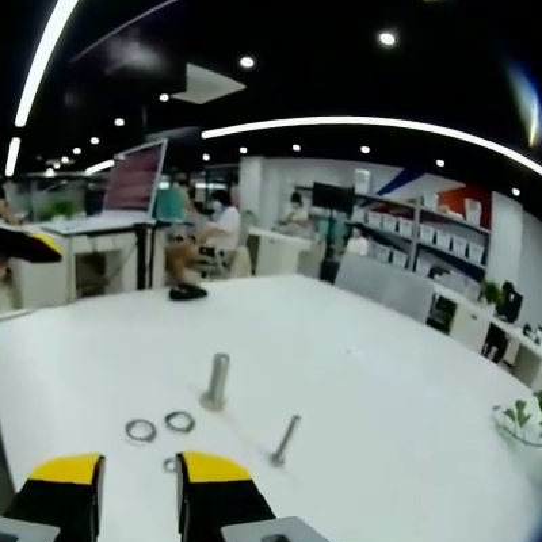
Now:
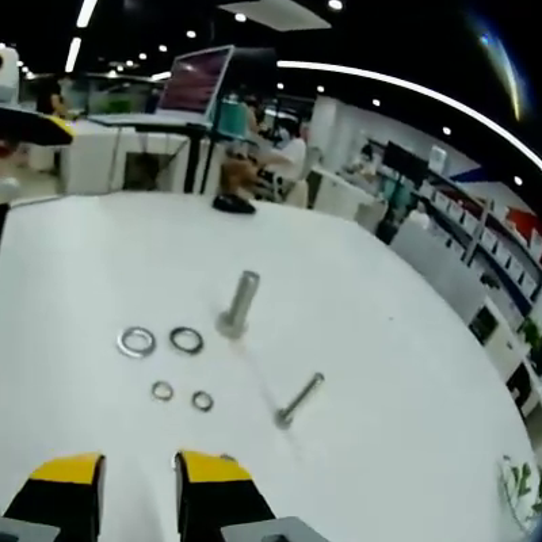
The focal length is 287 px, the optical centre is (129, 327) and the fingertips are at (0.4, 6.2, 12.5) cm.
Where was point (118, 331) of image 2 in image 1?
[122, 426]
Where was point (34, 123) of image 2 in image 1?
[21, 241]
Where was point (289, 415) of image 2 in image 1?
[281, 455]
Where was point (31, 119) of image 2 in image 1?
[19, 237]
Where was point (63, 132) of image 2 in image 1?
[50, 250]
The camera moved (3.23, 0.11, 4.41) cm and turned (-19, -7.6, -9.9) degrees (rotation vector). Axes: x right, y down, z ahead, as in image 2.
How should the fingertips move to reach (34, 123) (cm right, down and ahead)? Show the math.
In image 1: (21, 241)
Lens distortion: too large to triangulate
Estimated depth ≈ 18.9 cm
Right of the camera ≈ -8.1 cm
Down from the camera ≈ -17.3 cm
From the fingertips = (right, down, depth) - fingertips = (-8.1, -17.3, 18.9) - (0.4, 6.2, 12.5) = (-8.5, -23.5, 6.4) cm
If I closed now, would that point be between the fingertips? no
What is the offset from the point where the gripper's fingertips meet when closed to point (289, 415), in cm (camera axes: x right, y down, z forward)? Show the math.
In image 1: (281, 455)
Lens distortion: too large to triangulate
Estimated depth ≈ 19.4 cm
Right of the camera ≈ 12.6 cm
Down from the camera ≈ 6.9 cm
From the fingertips = (right, down, depth) - fingertips = (12.6, 6.9, 19.4) - (0.4, 6.2, 12.5) = (12.2, 0.7, 6.9) cm
If I closed now, would that point be between the fingertips? no
